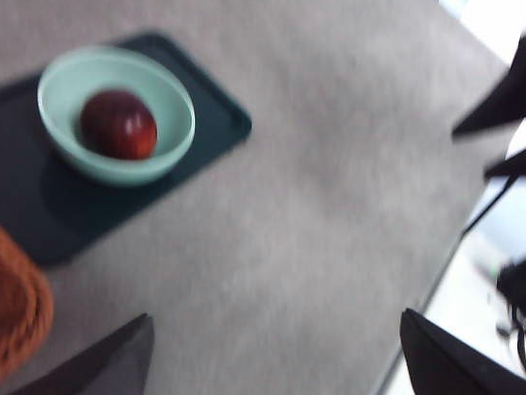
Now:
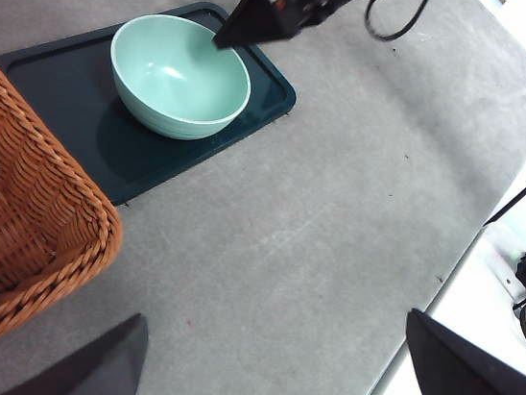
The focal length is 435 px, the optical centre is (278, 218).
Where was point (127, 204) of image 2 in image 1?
[68, 264]
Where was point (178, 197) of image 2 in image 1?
[126, 249]
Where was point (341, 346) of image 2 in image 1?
[313, 394]
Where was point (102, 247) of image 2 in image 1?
[29, 326]
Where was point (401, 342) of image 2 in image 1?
[378, 380]
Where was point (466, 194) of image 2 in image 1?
[437, 209]
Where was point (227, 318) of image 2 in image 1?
[186, 380]
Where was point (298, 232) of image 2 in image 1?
[262, 271]
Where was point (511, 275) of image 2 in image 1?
[491, 292]
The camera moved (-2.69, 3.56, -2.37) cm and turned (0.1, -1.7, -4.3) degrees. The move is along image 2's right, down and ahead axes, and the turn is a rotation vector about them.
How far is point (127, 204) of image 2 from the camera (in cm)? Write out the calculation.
Match in image 1: (68, 264)
Lens distortion: small
Corrected for the turn = (68, 264) rotated by (-0.1, 1.7, 4.3) degrees = (81, 249)
Disparity in x = 81 - 127 = -46 px
Pixels from centre = 81 - 278 = -197 px
Depth = (focal length * move right - pixels from centre * move ahead) / disparity = (435 * (-2.69) - (-197) * (-2.37)) / (-46) = (-1170.15 - 466.89) / (-46) = -1637.04 / (-46) = 35.6 cm
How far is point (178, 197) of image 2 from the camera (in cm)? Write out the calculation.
Match in image 1: (126, 249)
Lens distortion: small
Corrected for the turn = (126, 249) rotated by (-0.1, 1.7, 4.3) degrees = (138, 239)
Disparity in y = 239 - 197 = 42 px
Pixels from centre = 239 - 218 = 21 px
Depth = (focal length * move down - pixels from centre * move ahead) / disparity = (435 * 3.56 - 21 * (-2.37)) / 42 = (1548.6 - (-49.77)) / 42 = 1598.37 / 42 = 38.1 cm
